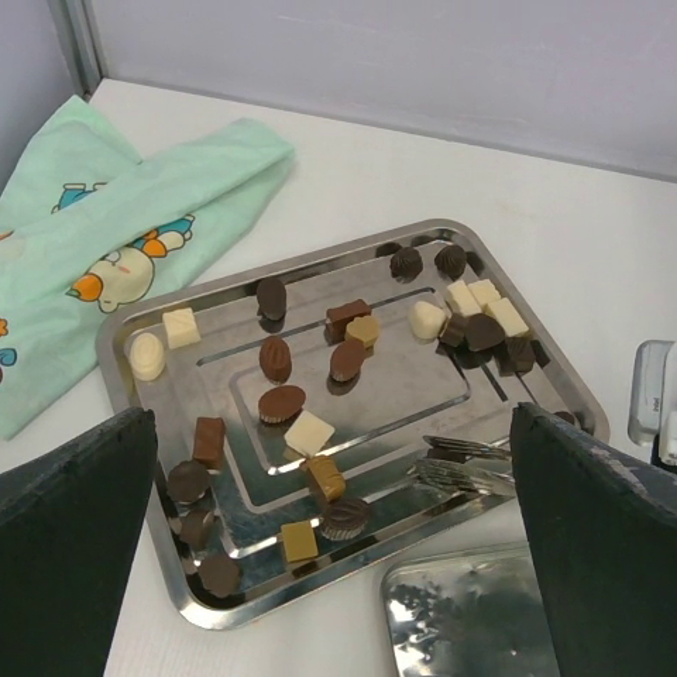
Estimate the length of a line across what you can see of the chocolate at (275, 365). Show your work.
Actual size ≈ 3.7 cm
Endpoints: (275, 336), (275, 382)
Apparent size = 382 - 336 = 46 px
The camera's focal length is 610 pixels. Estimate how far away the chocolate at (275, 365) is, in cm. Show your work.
Distance from the camera = focal length × actual size / apparent size = 610 × 3.7 / 46 = 49.1 cm
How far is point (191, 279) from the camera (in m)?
0.516
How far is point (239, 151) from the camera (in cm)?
55.0
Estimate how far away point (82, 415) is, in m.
0.446
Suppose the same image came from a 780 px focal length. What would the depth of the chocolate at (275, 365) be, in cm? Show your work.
Distance from the camera = focal length × actual size / apparent size = 780 × 3.7 / 46 = 62.7 cm
